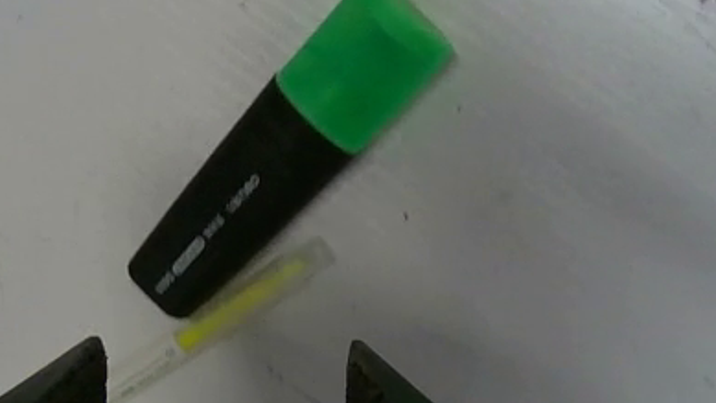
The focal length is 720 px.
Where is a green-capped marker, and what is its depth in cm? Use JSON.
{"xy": [374, 54], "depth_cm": 15.8}
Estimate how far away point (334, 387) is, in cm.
21.0
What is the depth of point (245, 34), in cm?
18.2
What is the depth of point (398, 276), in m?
0.191
